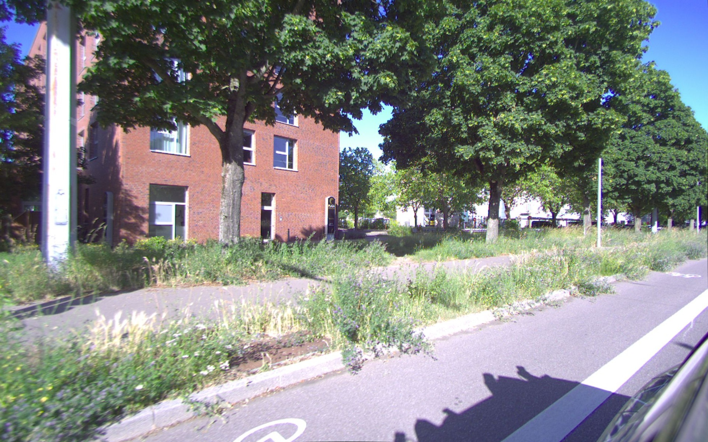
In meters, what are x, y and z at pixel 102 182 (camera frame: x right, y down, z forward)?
(-13.62, -1.82, 20.19)

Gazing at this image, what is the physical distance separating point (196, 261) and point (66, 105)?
3.35 metres

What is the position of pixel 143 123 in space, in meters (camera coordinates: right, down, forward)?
(-5.49, -2.41, 9.78)

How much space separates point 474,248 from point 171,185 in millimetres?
17056

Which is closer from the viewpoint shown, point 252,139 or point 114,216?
point 114,216

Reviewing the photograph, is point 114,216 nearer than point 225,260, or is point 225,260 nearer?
point 225,260

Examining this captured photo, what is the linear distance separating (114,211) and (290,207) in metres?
10.3

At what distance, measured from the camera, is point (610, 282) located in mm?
7429

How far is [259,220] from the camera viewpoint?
23269 mm

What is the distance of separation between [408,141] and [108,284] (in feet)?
46.0

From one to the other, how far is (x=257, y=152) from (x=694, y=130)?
31.8m

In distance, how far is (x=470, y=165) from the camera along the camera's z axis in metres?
19.5

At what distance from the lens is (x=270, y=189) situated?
941 inches

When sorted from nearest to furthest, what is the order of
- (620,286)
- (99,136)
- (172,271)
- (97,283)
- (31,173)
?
(97,283), (172,271), (620,286), (31,173), (99,136)

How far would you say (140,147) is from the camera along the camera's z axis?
18.3 m

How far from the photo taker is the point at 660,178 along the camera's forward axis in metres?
27.5

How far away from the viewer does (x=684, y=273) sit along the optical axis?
10.2 meters

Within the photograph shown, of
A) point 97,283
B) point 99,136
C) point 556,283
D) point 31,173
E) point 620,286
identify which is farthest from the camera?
point 99,136

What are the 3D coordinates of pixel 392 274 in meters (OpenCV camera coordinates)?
(0.95, 1.23, 8.10)

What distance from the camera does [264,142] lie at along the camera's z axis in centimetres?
2356

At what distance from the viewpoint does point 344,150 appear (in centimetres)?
4471

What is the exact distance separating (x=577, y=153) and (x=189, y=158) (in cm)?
1896

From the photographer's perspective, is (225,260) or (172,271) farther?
(225,260)
